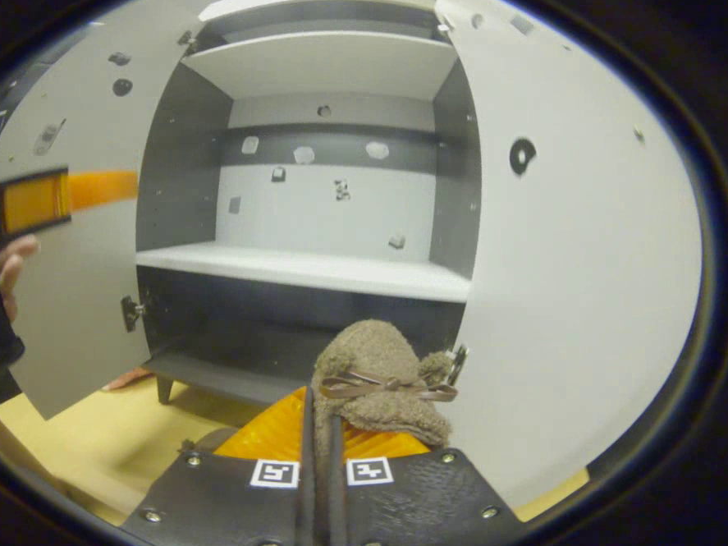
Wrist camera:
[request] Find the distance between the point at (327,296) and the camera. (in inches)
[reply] 22.6 inches.
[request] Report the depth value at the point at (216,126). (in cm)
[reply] 45.3 centimeters.
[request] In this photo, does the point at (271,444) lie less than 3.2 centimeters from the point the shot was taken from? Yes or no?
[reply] No.
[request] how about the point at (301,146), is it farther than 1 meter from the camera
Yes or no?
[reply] No.
